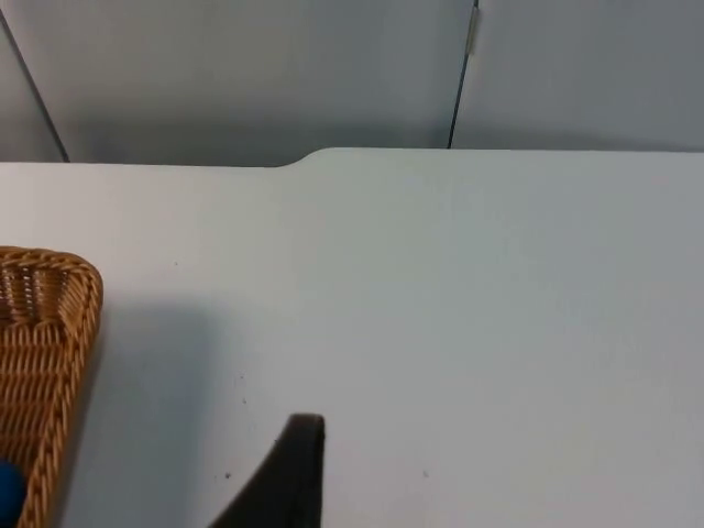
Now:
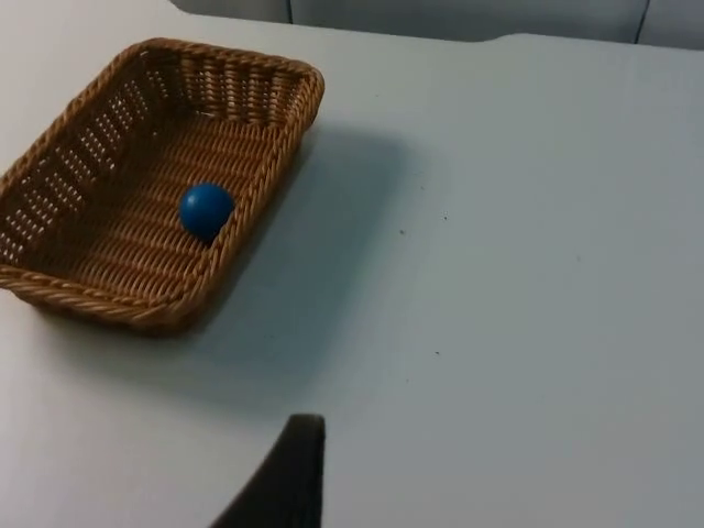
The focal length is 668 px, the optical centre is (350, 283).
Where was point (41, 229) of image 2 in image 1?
out of view
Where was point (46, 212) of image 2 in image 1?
out of view
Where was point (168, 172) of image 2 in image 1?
out of view
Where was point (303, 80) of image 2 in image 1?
[73, 277]
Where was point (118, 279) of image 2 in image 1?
out of view
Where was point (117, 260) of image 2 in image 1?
out of view
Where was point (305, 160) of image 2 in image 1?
[92, 360]
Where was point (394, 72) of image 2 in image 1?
[193, 207]
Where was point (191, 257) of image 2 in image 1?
out of view
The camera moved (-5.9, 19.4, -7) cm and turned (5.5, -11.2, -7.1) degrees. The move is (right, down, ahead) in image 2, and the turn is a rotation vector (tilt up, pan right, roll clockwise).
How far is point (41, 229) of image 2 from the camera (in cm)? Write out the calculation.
Match in image 1: out of view, so can't triangulate
Depth: about 50.3 cm
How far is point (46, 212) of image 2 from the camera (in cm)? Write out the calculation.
Match in image 1: out of view, so can't triangulate
Depth: about 50.6 cm
